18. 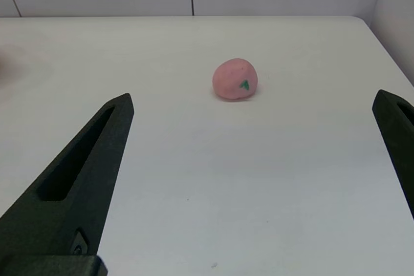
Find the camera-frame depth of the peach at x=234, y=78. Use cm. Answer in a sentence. Looking through the camera, the peach at x=234, y=78 is about 40.9 cm away.
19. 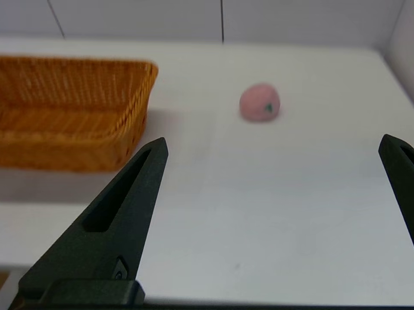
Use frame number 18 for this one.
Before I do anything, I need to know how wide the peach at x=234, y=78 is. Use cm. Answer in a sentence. For the peach at x=234, y=78, the width is 6.0 cm.
